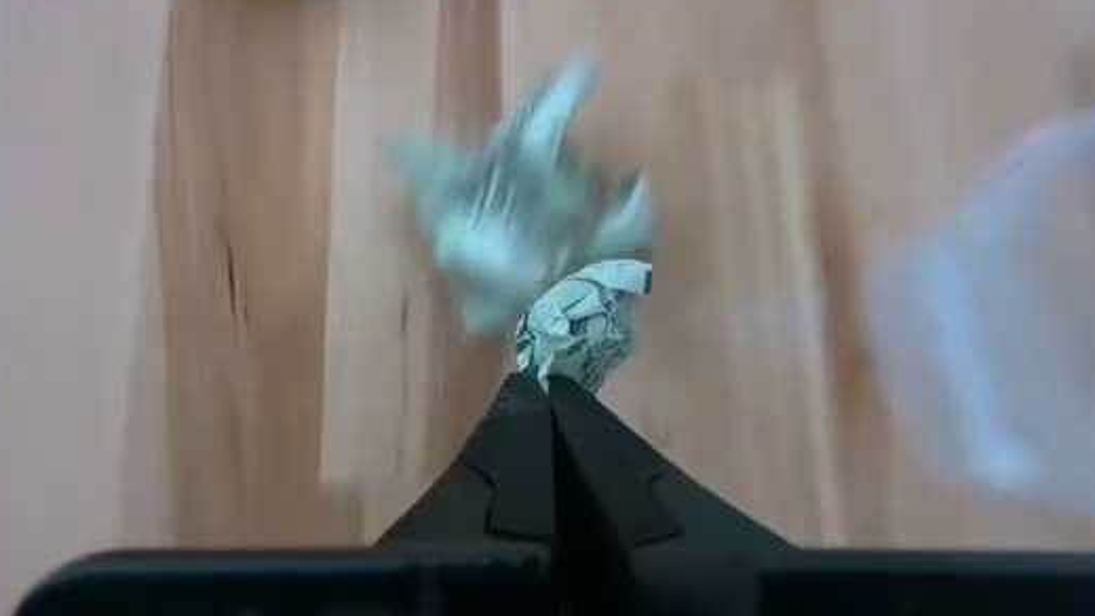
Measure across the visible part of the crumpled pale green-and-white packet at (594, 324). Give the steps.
Real span: about 1.9 cm
Edge pixels: (533, 305), (631, 336)
Apparent span = sqrt((631 - 533)^2 + (336 - 305)^2) = 103 px
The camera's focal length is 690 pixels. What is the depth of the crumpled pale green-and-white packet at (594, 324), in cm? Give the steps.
Distance = focal length * real span / apparent span = 690 * 1.9 / 103 = 12.7 cm
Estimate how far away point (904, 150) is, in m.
0.198
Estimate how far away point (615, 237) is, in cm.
16.6
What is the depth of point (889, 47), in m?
0.206
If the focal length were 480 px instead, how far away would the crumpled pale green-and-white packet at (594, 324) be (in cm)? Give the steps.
Distance = focal length * real span / apparent span = 480 * 1.9 / 103 = 8.9 cm
